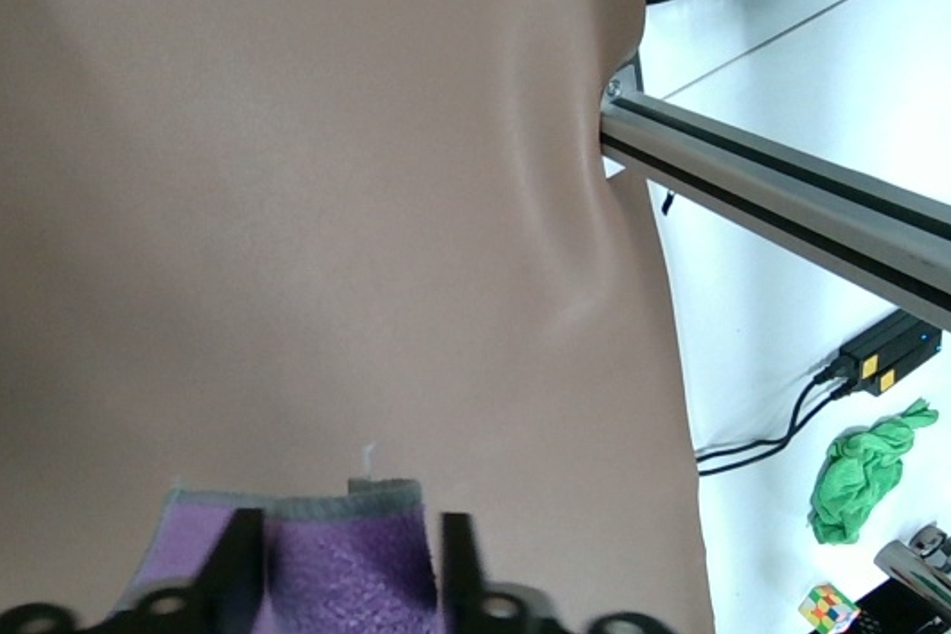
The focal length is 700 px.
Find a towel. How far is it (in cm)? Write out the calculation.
Location: (863, 462)
Edges: (814, 534), (897, 417)
Apparent size = √((897 - 814)² + (534 - 417)²) = 143 px
Real size ≈ 20.3 cm
Depth = focal length · real size / apparent size = 700 · 20.3 / 143 = 99.4 cm
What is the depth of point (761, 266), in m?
0.689
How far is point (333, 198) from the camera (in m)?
0.470
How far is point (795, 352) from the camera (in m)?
0.789
